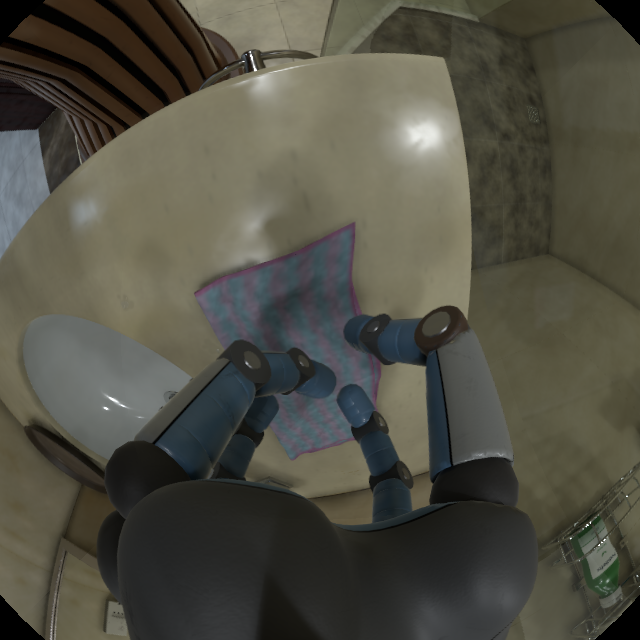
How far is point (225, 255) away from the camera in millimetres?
174

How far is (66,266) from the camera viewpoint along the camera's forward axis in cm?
15.5

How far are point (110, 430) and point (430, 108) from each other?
0.781m

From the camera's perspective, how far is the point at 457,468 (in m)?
0.046

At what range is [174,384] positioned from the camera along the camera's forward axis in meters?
0.469

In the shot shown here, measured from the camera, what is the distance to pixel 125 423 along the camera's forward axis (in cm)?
46.0

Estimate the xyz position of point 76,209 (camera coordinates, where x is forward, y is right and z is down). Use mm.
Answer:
(132, -210, -95)

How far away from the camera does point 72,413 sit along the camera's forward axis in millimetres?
358

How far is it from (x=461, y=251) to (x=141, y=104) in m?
0.556

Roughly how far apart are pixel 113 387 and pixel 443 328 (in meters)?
0.665

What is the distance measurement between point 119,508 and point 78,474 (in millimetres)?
900

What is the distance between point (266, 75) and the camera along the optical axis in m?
0.109

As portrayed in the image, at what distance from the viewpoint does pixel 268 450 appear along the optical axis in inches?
12.13

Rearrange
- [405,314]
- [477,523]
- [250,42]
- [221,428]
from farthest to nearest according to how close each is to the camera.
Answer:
[250,42] → [405,314] → [221,428] → [477,523]

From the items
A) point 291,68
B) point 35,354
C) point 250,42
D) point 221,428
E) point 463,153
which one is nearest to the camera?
point 221,428

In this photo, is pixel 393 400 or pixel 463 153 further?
pixel 393 400

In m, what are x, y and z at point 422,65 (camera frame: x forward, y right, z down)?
(0.106, 0.074, -0.184)

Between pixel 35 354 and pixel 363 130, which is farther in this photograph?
pixel 35 354

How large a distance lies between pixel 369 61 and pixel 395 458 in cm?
26.7

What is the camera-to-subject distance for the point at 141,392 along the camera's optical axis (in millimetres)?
474

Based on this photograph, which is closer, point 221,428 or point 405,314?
point 221,428

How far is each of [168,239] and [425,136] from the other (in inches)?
8.02

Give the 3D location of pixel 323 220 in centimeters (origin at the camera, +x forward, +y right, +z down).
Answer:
(16.7, 0.2, -6.9)
